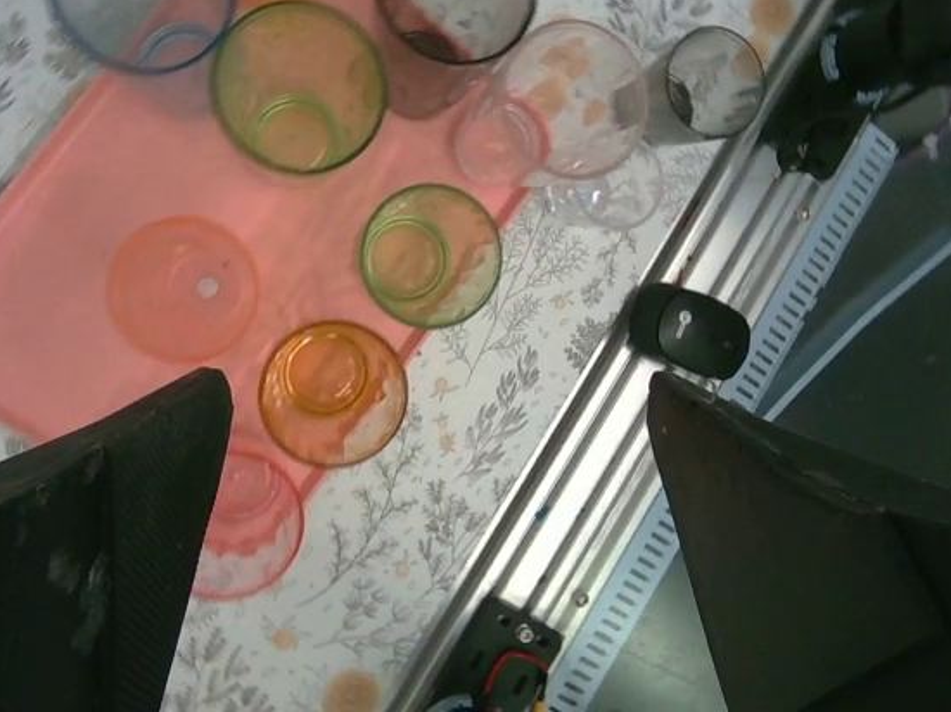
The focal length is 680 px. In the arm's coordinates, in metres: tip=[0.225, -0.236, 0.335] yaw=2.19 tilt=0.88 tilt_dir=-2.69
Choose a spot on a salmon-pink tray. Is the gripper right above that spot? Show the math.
Salmon-pink tray: at (12, 330)
Spot straight below the gripper: (350, 324)
Offset right in the image ≈ -0.213 m
Offset up in the image ≈ -0.004 m
Image right, in the arm's axes = (cos(yaw), sin(yaw)) = (cos(2.19), sin(2.19)) = (-0.580, 0.814)
Image up, in the arm's axes = (-sin(yaw), cos(yaw)) = (-0.814, -0.580)
Move = offset right * image right + offset up * image up = -0.213 * (-0.580, 0.814) + (-0.004) * (-0.814, -0.580) = (0.127, -0.171) m
Goal = tip + move = (0.225, -0.236) + (0.127, -0.171) = (0.352, -0.407) m
Length of the move = sqrt(0.127^2 + (-0.171)^2) = 0.213 m
Lined up (within 0.02 m)? 0.213 >= 0.02, so no
